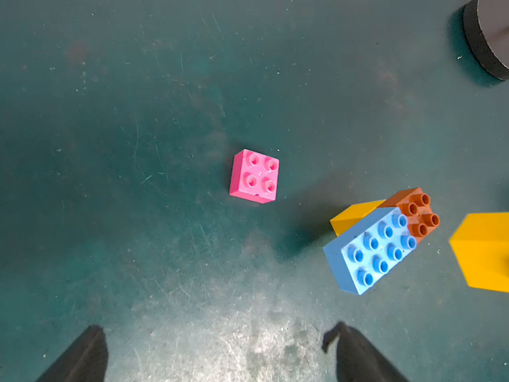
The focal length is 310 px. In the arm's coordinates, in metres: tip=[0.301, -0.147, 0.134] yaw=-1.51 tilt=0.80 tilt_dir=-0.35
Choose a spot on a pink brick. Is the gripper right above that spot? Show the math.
Pink brick: pixel (254, 176)
Going straight down, the gripper lands at: (153, 301)
Gap right in the picture ≈ 0.067 m
Gap up in the picture ≈ 0.080 m
Picture right, in the arm's axes = (cos(yaw), sin(yaw)) = (cos(-1.51), sin(-1.51)) = (0.061, -0.998)
Picture up, in the arm's axes = (-sin(yaw), cos(yaw)) = (0.998, 0.061)
Move = gap right × picture right + gap up × picture up = 0.067 × (0.061, -0.998) + 0.080 × (0.998, 0.061) = (0.084, -0.062) m
New position = tip + move = (0.301, -0.147) + (0.084, -0.062) = (0.385, -0.209) m
Distance to move = √(0.084² + (-0.062)²) = 0.104 m
Lined up (within 0.02 m)? 0.104 ≥ 0.02, so no
